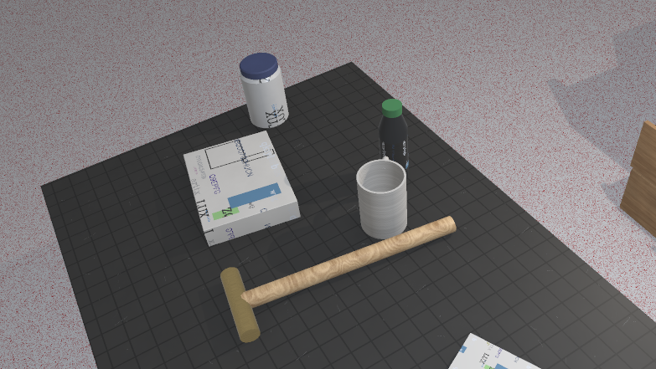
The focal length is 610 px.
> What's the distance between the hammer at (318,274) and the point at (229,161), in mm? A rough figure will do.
275 mm
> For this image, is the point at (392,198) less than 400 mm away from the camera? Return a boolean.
false
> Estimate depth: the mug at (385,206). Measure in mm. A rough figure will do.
856 mm
